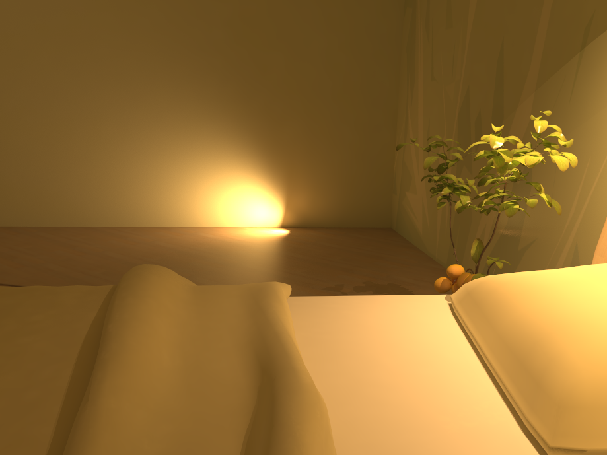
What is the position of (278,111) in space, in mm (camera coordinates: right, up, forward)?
(-189, 868, 4388)

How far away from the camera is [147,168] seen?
434 cm

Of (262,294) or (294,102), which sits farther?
(294,102)

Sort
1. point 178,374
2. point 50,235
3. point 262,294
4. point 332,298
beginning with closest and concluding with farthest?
point 178,374
point 262,294
point 332,298
point 50,235

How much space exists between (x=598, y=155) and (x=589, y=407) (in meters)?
1.40

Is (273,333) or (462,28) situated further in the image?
(462,28)

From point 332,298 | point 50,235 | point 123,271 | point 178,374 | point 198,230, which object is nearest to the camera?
point 178,374

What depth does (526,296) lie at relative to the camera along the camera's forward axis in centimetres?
135

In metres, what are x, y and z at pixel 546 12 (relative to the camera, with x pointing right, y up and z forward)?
(1.02, 0.90, 2.44)

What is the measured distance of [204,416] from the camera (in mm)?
983

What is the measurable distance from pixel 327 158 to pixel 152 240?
4.77 ft

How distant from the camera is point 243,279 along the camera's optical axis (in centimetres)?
319

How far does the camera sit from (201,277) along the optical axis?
3.19m

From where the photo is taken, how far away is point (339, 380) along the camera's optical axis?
3.96 ft

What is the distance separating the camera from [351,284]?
125 inches

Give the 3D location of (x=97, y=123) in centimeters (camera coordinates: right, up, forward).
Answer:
(-149, 75, 423)

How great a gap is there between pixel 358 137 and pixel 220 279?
1.88 meters

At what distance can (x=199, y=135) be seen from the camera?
14.3ft

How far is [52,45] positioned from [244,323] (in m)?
3.49

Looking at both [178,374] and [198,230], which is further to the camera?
[198,230]

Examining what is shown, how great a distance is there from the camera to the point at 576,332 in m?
1.12

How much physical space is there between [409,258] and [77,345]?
2763mm

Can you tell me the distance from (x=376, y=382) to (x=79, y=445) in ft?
2.02
